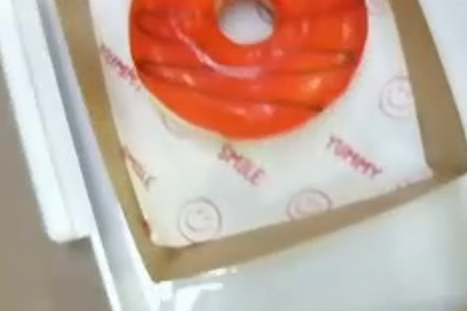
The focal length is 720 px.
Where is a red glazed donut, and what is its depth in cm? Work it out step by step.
Location: (243, 91)
Opposite edges: (131, 23), (367, 23)
Size in the image = 367 - 131 = 236 px
True size ~ 8.9 cm
Distance = focal length * true size / size in the image = 720 * 8.9 / 236 = 27.2 cm
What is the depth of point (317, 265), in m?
0.292
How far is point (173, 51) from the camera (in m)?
0.260
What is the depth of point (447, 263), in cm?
29.5
